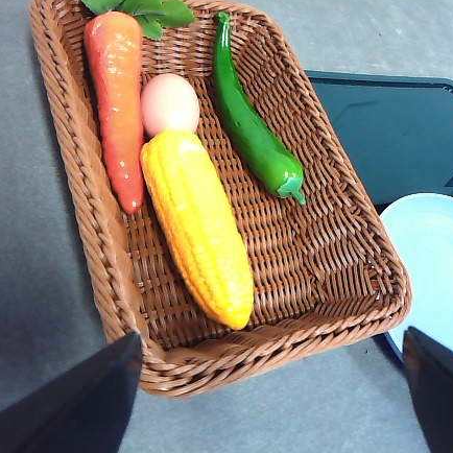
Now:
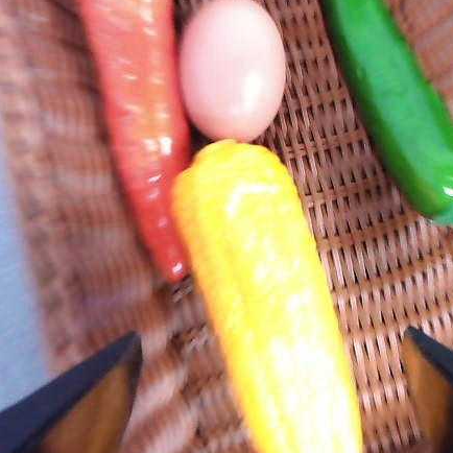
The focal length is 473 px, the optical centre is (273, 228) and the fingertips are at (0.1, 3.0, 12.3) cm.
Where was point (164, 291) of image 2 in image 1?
[120, 226]
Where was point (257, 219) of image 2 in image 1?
[194, 162]
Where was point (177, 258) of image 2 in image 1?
[133, 198]
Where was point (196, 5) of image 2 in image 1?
[151, 78]
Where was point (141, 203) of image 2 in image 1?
[117, 163]
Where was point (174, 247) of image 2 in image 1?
[132, 192]
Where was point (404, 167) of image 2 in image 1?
[263, 166]
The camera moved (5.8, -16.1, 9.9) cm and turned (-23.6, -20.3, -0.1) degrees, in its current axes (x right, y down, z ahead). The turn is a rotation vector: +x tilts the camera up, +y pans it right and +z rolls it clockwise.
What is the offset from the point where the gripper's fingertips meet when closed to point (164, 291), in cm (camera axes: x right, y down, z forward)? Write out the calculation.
In image 1: (120, 226)
Lens distortion: small
With the camera's turn undone = (120, 226) rotated by (23.6, 20.3, 0.1) degrees = (289, 22)
Parallax in y = 22 - 291 = -269 px
Pixels from centre = 22 - 228 = -206 px
Depth = (focal length × move down - pixels from centre × move ahead) / parallax = (473 × (-16.1) - (-206) × 9.9) / (-269) = (-7615.3 - (-2039.4)) / (-269) = -5575.9 / (-269) = 20.7 cm
Right of the camera = (x - centre x) × depth / focal length = (164 - 273) × 20.7 / 473 = -4.8 cm
Down from the camera = (y - centre y) × depth / focal length = (291 - 228) × 20.7 / 473 = 2.8 cm
From the fingertips = (right, down, depth) - fingertips = (-4.8, 2.8, 20.7) - (0.1, 3.0, 12.3) = (-4.9, -0.2, 8.4) cm
If I closed now, would that point be between the fingertips? no
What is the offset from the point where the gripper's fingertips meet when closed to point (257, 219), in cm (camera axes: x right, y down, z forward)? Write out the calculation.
In image 1: (194, 162)
Lens distortion: small
With the camera's turn undone = (194, 162) rotated by (23.6, 20.3, 0.1) degrees = (367, -65)
Parallax in y = -65 - 219 = -284 px
Pixels from centre = -65 - 228 = -293 px
Depth = (focal length × move down - pixels from centre × move ahead) / parallax = (473 × (-16.1) - (-293) × 9.9) / (-284) = (-7615.3 - (-2900.7)) / (-284) = -4714.6 / (-284) = 16.6 cm
Right of the camera = (x - centre x) × depth / focal length = (257 - 273) × 16.6 / 473 = -0.6 cm
Down from the camera = (y - centre y) × depth / focal length = (219 - 228) × 16.6 / 473 = -0.3 cm
From the fingertips = (right, down, depth) - fingertips = (-0.6, -0.3, 16.6) - (0.1, 3.0, 12.3) = (-0.7, -3.3, 4.3) cm
If I closed now, would that point be between the fingertips? no
